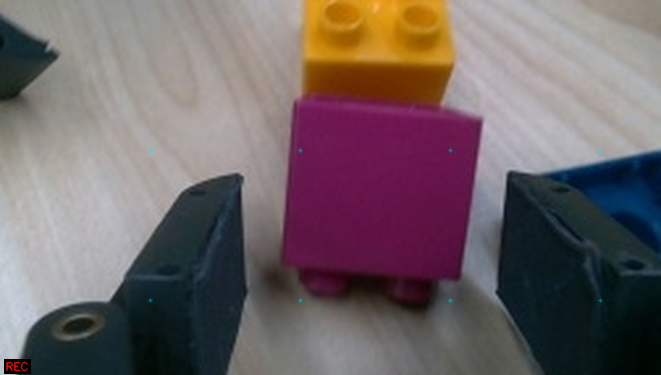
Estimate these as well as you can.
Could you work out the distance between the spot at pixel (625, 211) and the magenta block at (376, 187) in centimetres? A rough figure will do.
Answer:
4 cm.
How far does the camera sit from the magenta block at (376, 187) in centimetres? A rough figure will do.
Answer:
10 cm.
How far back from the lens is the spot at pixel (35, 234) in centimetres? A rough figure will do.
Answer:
11 cm.
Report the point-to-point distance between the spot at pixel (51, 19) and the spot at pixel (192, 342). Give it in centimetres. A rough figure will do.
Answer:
11 cm.
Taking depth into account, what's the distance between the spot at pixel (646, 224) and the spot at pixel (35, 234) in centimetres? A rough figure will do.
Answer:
11 cm.
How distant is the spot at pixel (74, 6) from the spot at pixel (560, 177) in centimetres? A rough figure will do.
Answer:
12 cm.
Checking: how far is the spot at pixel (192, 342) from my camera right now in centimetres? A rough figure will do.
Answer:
7 cm.
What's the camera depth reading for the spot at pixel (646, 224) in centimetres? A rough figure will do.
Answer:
9 cm.
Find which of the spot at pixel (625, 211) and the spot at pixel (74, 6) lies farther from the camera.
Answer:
The spot at pixel (74, 6).
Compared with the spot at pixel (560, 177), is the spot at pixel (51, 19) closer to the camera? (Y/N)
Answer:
N.
